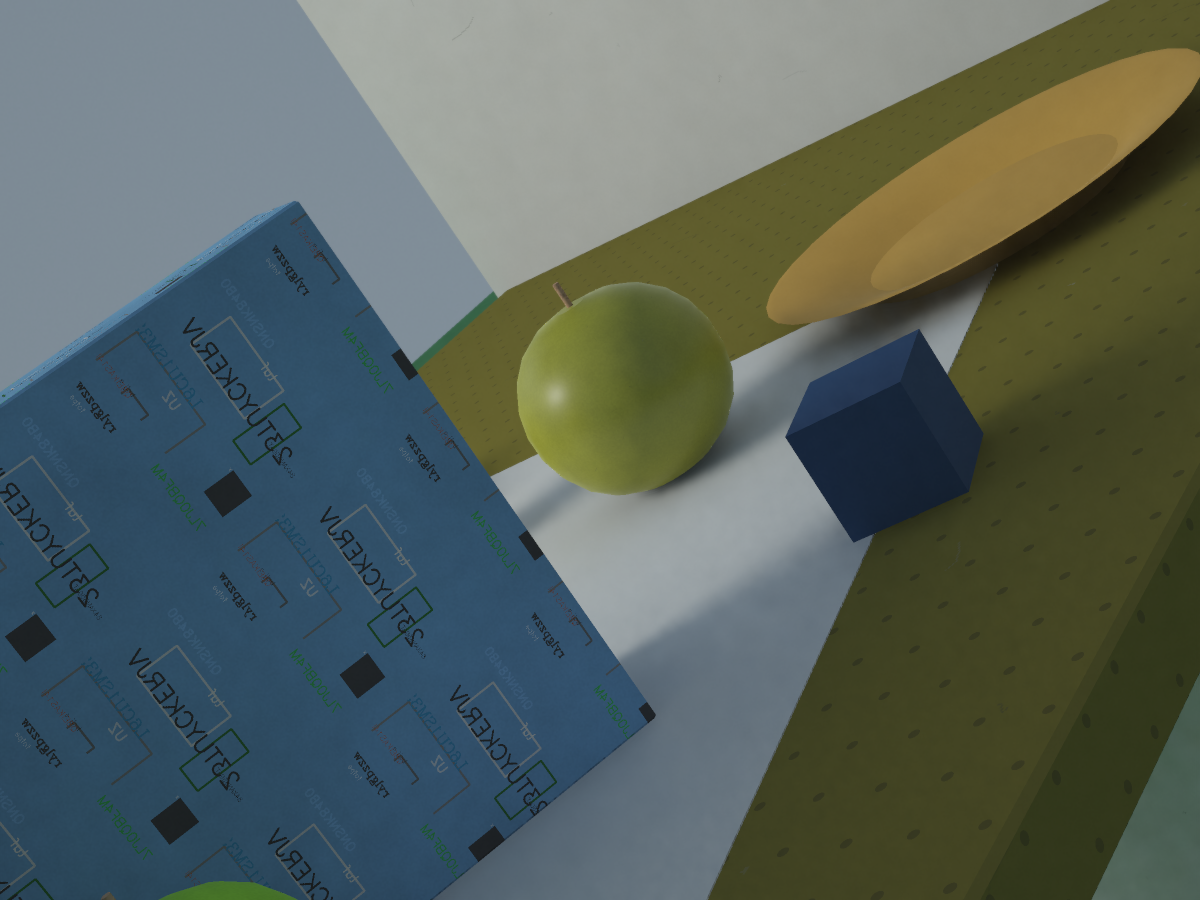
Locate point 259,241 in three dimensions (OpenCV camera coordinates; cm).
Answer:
(-8.8, -5.4, 49.2)

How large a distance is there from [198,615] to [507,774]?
95mm

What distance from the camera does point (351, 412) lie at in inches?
19.79

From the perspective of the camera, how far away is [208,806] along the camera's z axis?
49.6 cm

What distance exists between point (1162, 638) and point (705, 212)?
764 mm

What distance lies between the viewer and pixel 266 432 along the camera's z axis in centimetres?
49.6

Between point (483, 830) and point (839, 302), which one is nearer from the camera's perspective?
point (483, 830)

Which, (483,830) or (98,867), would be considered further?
(483,830)

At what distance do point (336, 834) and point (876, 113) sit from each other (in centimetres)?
72.9

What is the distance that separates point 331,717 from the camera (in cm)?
50.5

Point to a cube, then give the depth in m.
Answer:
(886,437), 0.545 m

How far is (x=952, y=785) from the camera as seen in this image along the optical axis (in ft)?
1.35

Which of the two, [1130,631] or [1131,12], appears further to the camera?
[1131,12]

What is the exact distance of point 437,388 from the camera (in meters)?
1.19

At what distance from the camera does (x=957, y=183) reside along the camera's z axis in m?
0.83

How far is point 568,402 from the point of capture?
0.69 meters

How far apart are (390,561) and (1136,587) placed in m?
0.19

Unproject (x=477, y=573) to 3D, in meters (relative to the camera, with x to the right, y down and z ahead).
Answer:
(-0.033, 0.033, 0.516)
